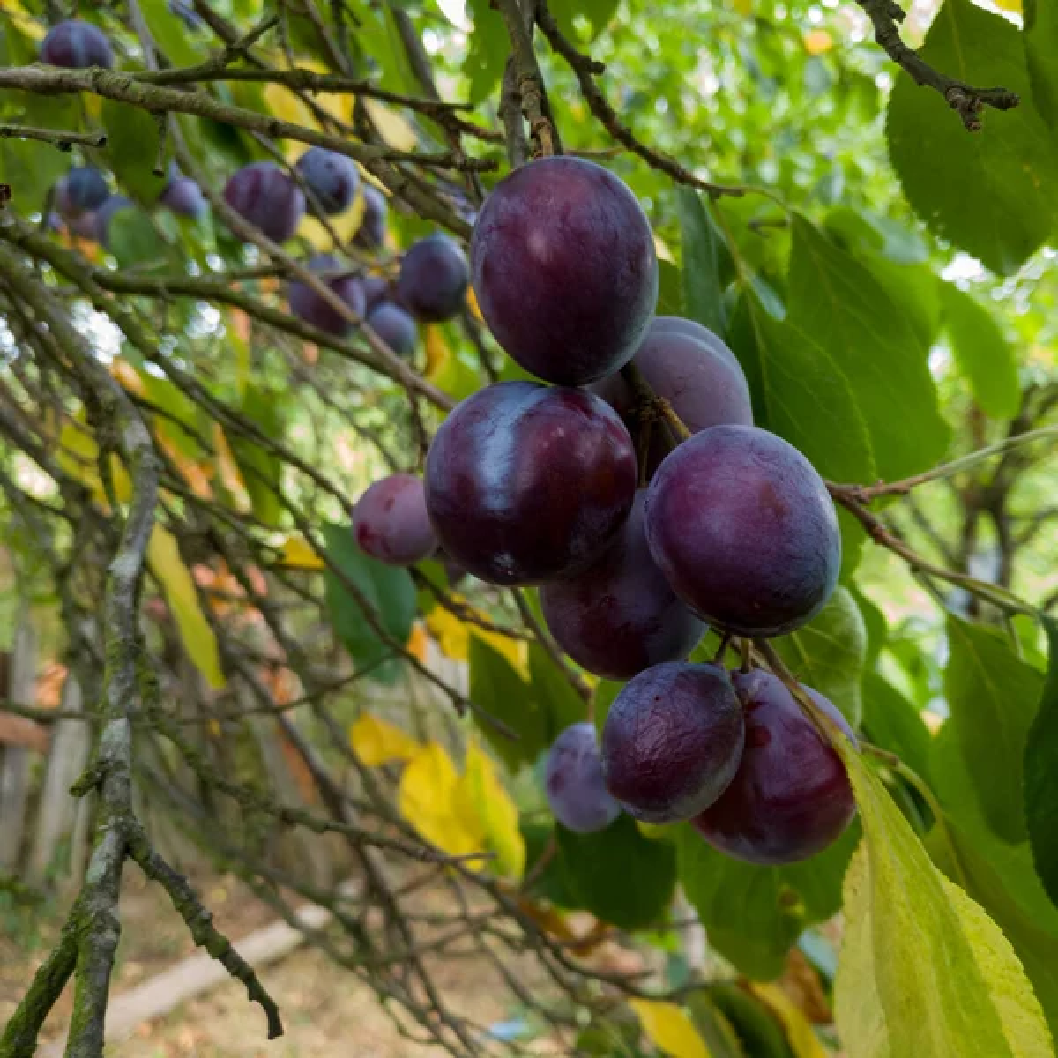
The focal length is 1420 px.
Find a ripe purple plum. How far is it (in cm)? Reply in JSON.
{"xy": [565, 270], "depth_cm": 25.2}
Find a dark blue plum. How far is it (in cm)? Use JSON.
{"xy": [529, 482], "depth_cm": 25.2}
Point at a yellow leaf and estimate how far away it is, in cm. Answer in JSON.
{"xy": [186, 605], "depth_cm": 44.4}
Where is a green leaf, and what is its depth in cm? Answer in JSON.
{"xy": [803, 402], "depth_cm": 35.2}
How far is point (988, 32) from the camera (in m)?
0.35
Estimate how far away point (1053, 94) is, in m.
0.34
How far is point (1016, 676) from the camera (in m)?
0.37
